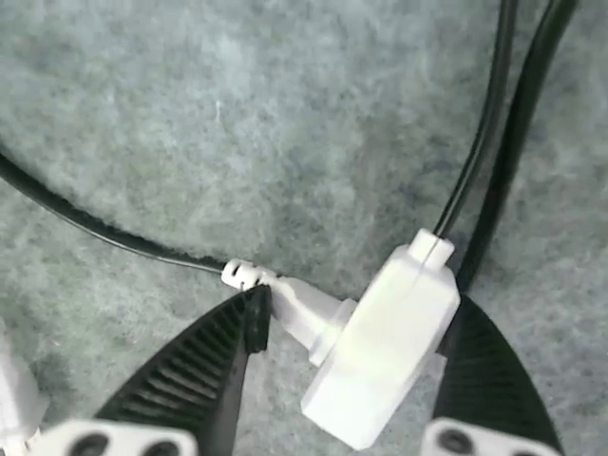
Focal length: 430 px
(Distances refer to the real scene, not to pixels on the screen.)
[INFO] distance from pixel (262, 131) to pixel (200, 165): 1.9 centimetres
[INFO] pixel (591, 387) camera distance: 13.6 centimetres
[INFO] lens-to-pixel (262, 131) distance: 11.0 centimetres
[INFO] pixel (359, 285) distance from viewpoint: 12.6 centimetres
